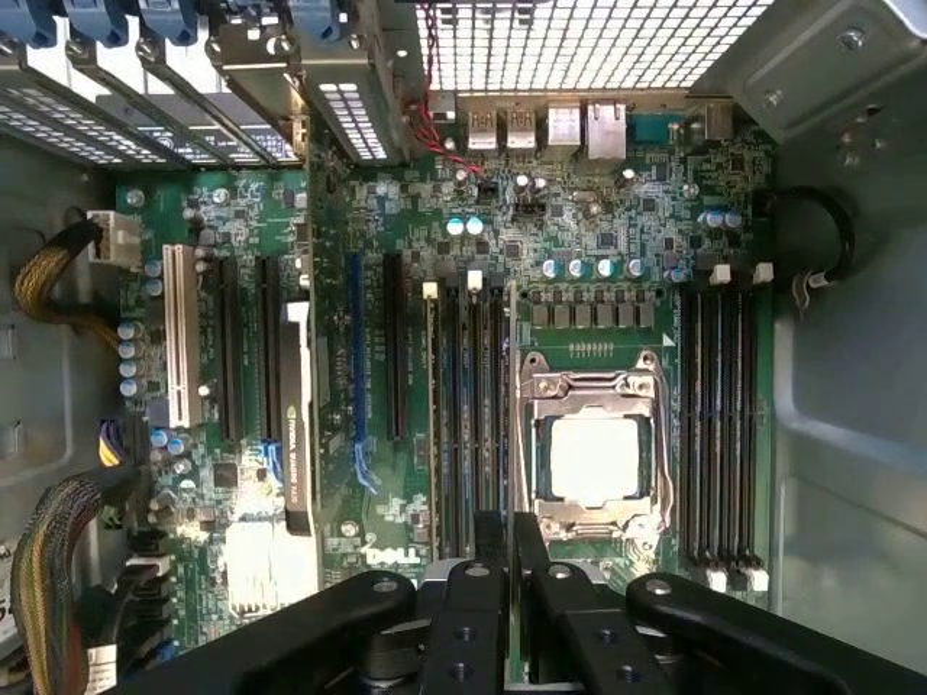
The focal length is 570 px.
true width of the CPU socket: 2.7 in.
the CPU socket distance from viewpoint: 10.9 in.
